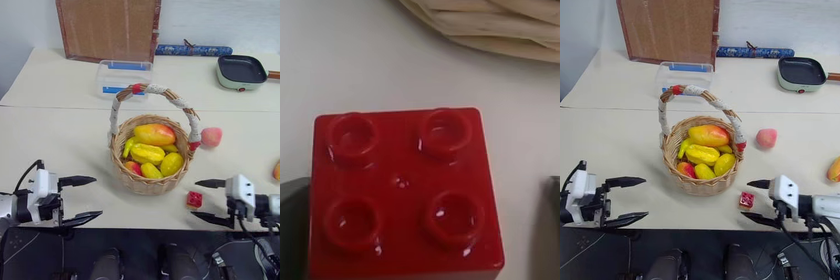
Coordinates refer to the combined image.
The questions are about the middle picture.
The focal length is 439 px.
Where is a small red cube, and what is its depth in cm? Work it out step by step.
Position in the image: (402, 198)
Opposite edges: (310, 214), (495, 205)
Apparent size = √((495 − 310)² + (214 − 205)²) = 185 px
Real size ≈ 3.3 cm
Depth = focal length × real size / apparent size = 439 × 3.3 / 185 = 7.8 cm
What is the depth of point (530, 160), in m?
0.106
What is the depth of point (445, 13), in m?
0.105
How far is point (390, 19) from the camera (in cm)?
12.9
